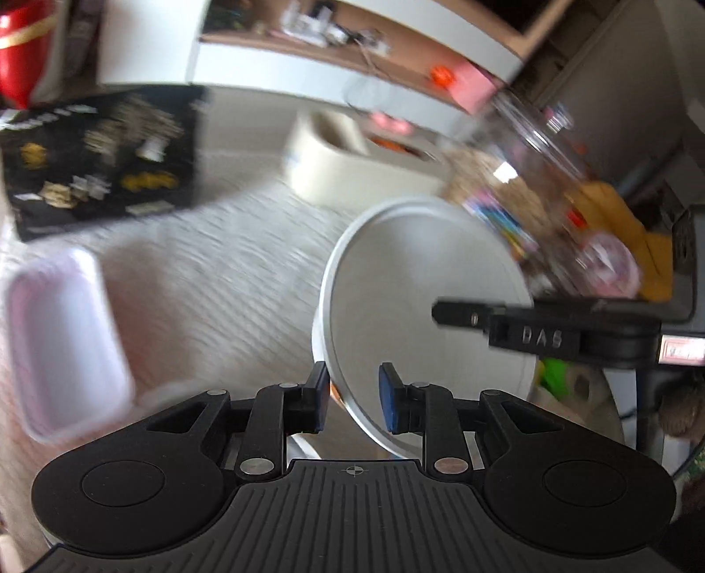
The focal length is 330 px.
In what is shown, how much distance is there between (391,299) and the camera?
185 mm

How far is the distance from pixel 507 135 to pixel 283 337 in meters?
0.46

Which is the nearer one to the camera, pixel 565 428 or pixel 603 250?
pixel 565 428

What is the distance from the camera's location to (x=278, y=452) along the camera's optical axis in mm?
65

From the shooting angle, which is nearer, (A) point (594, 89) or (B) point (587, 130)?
(A) point (594, 89)

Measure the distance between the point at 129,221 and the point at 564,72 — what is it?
2616 millimetres

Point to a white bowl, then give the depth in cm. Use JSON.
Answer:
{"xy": [423, 282], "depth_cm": 19.2}

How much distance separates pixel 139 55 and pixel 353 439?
161.8 cm

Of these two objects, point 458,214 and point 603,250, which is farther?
point 603,250

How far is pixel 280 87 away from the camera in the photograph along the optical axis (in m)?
1.38

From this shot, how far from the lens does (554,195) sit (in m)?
0.48

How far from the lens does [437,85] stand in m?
1.79

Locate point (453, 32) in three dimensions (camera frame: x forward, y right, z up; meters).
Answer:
(1.279, 0.524, 1.359)

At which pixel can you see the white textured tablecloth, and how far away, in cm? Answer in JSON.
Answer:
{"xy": [212, 273], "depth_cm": 33.6}

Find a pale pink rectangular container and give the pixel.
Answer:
(57, 344)

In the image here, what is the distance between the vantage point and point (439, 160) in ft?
1.60

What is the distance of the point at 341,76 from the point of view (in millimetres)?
1412

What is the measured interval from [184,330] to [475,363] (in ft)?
0.86

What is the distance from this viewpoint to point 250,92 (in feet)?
4.36

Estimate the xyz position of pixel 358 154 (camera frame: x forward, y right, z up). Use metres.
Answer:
(0.393, 0.005, 0.172)
